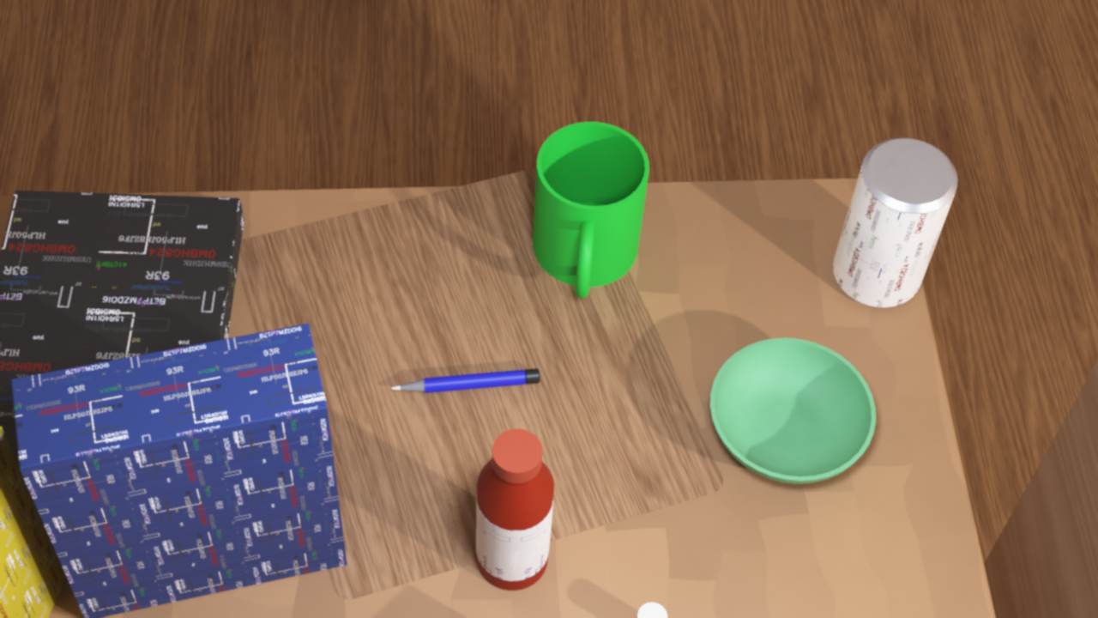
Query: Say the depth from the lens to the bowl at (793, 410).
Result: About 1.217 metres
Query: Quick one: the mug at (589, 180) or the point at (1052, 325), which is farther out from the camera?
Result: The point at (1052, 325)
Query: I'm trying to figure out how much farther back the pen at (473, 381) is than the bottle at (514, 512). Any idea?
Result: About 0.163 metres
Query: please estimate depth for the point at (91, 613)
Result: About 1.104 metres
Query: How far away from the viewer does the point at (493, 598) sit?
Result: About 1.132 metres
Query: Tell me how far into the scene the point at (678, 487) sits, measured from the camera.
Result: About 1.183 metres
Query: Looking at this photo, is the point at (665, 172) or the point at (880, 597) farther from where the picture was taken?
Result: The point at (665, 172)
